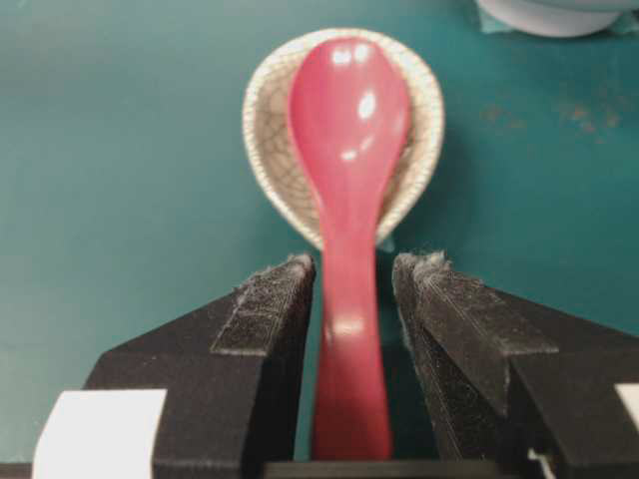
Pixel <80, 273> is how far from pixel <518, 183> in inches?
6
how far the pink spoon @ <348, 200> from pixel <541, 235>
Report lengths in inches.
3
Distance of the pink spoon @ <348, 200> from the lens in inches?
7
what depth is pixel <433, 202> at
Report lengths in inches.
8
